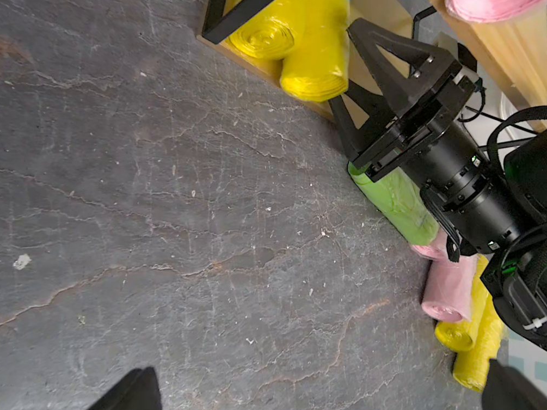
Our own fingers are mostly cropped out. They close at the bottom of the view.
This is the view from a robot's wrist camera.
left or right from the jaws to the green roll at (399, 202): Right.
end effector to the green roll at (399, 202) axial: 28.0 cm.
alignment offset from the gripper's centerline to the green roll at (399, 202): Right: 9.0 cm; down: 10.4 cm.
